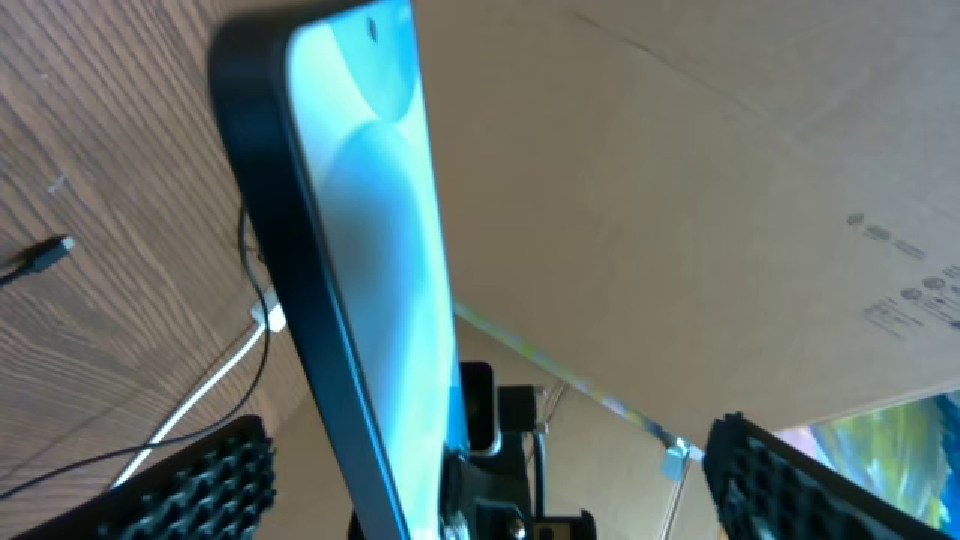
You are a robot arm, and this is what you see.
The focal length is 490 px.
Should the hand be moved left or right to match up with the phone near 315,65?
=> I'm going with left.
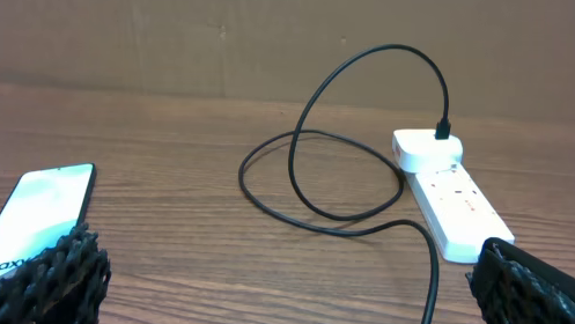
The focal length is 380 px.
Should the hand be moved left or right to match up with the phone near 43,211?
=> I'm going with left.
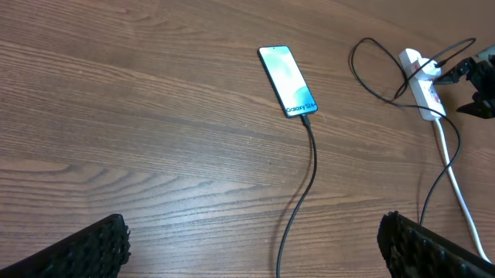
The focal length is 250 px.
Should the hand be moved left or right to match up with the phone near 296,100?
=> I'm going with right.
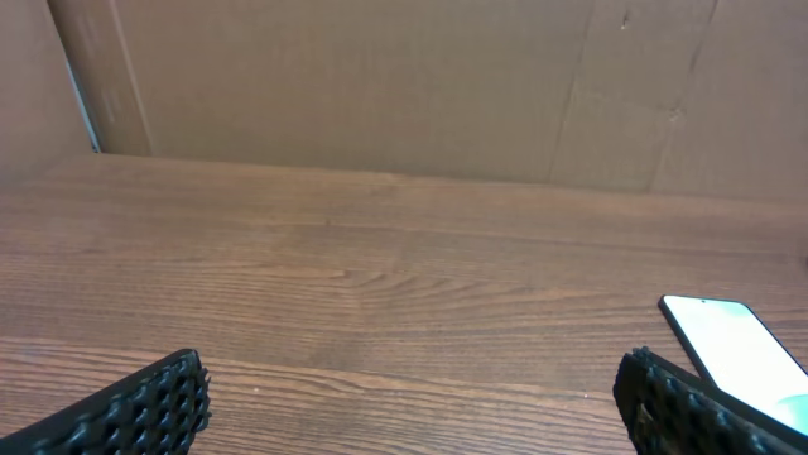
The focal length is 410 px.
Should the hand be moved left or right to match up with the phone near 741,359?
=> I'm going with right.
